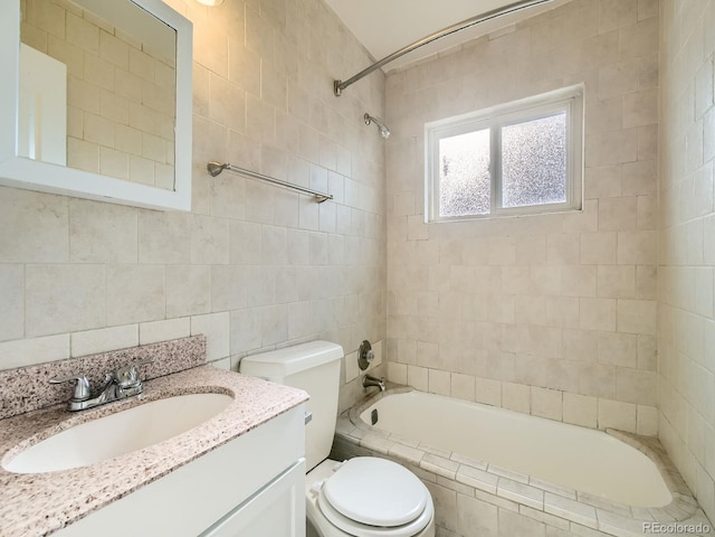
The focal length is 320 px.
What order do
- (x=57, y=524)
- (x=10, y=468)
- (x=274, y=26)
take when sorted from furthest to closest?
(x=274, y=26) > (x=10, y=468) > (x=57, y=524)

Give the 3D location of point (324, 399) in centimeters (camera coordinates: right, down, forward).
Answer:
(-15, 60, 146)

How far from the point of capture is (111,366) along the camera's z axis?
927 millimetres

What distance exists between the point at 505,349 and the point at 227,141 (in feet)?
6.22

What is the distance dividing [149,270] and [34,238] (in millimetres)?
283

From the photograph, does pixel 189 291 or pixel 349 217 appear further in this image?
pixel 349 217

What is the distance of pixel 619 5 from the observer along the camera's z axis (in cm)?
168

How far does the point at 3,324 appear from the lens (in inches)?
30.1

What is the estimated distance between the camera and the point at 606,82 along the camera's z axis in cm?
172

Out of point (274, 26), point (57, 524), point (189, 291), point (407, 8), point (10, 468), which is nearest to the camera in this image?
point (57, 524)

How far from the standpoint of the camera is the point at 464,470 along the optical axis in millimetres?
1363

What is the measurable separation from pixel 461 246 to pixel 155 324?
1754mm

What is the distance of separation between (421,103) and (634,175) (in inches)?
52.4

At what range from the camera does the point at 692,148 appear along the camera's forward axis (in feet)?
4.12

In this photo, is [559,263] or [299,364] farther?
[559,263]

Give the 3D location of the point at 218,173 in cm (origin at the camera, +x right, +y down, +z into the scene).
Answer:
(-53, -36, 122)

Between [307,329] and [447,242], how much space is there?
44.0 inches

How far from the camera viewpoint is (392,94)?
2371 mm

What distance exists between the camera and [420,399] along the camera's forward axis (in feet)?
7.16

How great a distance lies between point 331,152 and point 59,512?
1732 mm

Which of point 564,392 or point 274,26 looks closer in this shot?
point 274,26

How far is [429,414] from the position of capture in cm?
213

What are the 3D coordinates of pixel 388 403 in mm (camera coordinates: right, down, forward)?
(205, 897, 2133)
